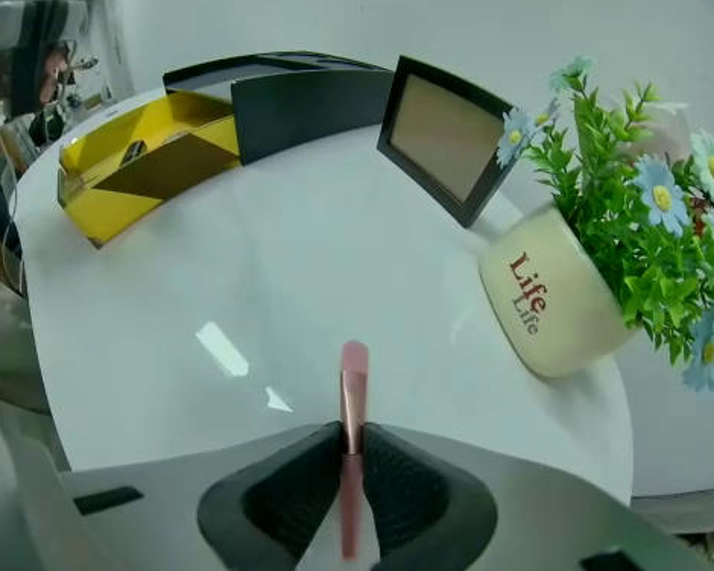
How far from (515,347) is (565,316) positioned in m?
0.04

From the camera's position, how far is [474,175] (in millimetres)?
184

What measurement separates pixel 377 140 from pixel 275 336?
11.36 inches

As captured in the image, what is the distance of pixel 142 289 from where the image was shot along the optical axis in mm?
120

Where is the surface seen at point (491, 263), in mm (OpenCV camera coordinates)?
(105, -19, 166)

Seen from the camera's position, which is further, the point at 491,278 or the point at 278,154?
the point at 278,154

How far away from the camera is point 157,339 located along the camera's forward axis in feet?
0.35

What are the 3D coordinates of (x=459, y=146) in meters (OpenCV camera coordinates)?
(0.091, -0.127, 0.184)

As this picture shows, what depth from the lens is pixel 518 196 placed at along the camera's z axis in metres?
0.29

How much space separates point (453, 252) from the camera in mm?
189

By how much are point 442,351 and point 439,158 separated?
18.4cm

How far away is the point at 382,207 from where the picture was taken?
20.4 centimetres

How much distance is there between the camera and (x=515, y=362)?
14.1 centimetres

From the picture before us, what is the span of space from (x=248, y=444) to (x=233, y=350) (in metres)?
0.05

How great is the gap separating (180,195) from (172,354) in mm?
150

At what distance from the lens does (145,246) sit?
0.14 m

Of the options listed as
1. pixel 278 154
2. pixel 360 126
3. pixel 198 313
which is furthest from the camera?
pixel 360 126

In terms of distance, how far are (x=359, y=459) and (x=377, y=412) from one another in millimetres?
27

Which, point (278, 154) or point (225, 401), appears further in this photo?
point (278, 154)

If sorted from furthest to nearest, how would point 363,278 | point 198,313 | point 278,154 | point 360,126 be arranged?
point 360,126
point 278,154
point 363,278
point 198,313

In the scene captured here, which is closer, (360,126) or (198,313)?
(198,313)

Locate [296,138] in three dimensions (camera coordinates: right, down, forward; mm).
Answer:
(-66, -166, 237)

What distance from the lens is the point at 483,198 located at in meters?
0.18
